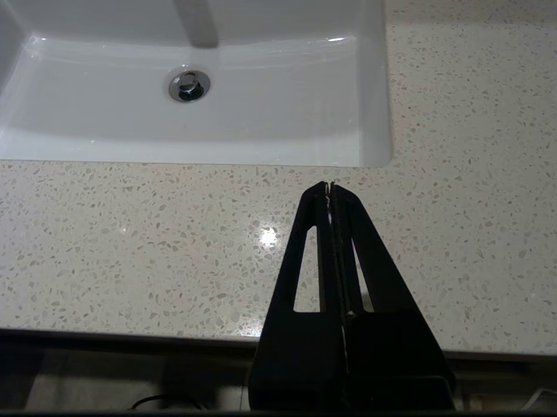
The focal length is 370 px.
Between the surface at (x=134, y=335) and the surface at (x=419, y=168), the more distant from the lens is the surface at (x=419, y=168).
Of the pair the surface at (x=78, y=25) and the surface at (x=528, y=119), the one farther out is the surface at (x=78, y=25).
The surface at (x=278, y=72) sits 18.1 inches from the camera.
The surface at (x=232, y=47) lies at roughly 19.2 inches from the camera.
